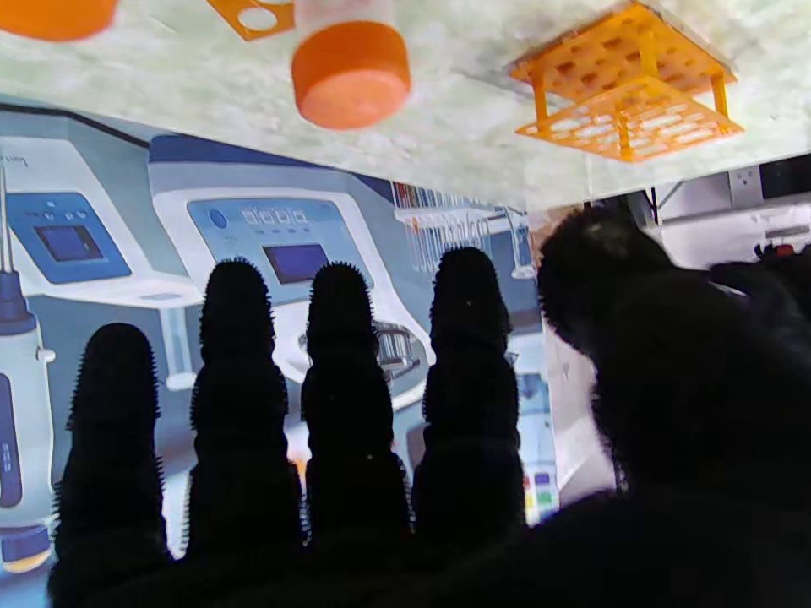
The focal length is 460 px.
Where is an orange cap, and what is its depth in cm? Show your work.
Pixel: (351, 64)
Opposite edges: (294, 83), (409, 67)
Apparent span = sqrt((409 - 294)**2 + (83 - 67)**2) = 116 px
Real span ~ 3.2 cm
Distance = focal length * real span / apparent span = 460 * 3.2 / 116 = 12.7 cm
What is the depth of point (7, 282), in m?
0.447
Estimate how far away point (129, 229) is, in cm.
54.4
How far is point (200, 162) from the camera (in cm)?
62.7
